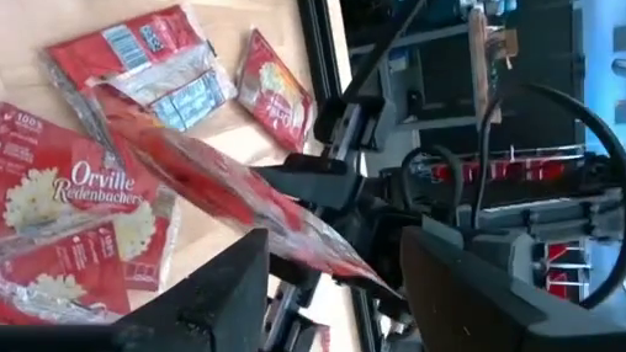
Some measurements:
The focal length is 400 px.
pixel <576, 313> depth from viewpoint - 0.063 metres.
distance camera to pixel <551, 138> - 3.840 metres.
camera depth of pixel <288, 108> - 0.545 metres.
